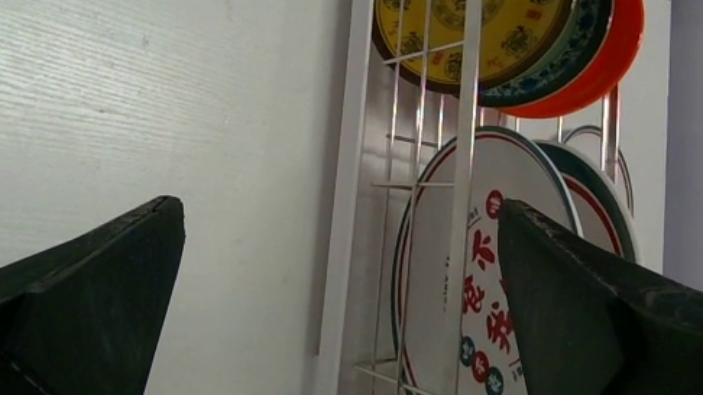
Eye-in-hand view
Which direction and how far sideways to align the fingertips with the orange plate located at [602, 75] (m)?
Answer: right 0.184
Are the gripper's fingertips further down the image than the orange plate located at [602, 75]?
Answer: yes
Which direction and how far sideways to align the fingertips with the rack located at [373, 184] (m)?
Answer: right 0.016
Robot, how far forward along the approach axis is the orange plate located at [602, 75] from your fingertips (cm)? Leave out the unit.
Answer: 22.5
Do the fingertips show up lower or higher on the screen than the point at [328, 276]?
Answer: higher
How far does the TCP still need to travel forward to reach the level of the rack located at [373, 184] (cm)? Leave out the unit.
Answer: 15.9
